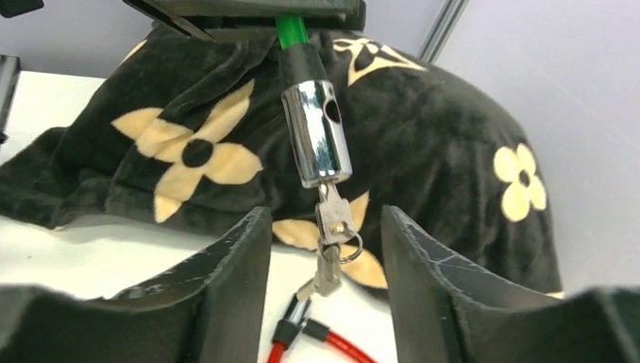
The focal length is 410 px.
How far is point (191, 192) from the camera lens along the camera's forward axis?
437 mm

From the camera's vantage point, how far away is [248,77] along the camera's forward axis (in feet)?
1.432

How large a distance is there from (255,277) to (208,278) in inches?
1.33

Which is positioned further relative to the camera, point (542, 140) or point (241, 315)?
point (542, 140)

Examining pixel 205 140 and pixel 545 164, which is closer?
pixel 205 140

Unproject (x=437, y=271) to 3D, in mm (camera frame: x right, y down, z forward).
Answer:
(25, 19, 87)

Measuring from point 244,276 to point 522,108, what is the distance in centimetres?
70.5

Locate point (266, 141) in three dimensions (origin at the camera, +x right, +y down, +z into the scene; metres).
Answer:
(-0.056, -0.042, 0.430)

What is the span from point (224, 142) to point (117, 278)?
0.572 feet

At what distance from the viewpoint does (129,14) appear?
622 millimetres

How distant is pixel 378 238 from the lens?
482mm

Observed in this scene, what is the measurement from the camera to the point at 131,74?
17.44 inches

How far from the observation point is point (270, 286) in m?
0.469

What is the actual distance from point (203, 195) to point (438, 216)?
0.857 ft

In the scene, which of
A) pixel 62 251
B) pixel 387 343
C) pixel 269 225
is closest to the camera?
pixel 269 225

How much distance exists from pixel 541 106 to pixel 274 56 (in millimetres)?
463

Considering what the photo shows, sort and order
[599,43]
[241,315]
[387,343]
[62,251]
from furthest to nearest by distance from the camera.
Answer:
[599,43], [387,343], [62,251], [241,315]

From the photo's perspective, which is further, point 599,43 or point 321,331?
point 599,43

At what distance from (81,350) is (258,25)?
0.167 meters

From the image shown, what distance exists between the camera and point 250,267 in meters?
0.110

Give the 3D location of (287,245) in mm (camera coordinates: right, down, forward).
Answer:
(-41, 80, 518)

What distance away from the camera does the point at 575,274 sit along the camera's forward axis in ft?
2.003

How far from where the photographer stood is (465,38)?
0.788 m
